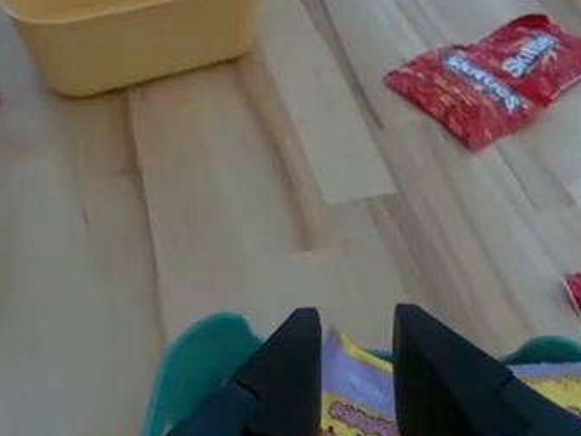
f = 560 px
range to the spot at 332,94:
358 millimeters.
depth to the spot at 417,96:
356 millimeters.
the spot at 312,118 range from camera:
343 millimeters.
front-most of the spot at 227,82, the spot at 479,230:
The spot at 479,230.
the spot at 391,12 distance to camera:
419 millimeters.
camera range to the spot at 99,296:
260 millimeters.
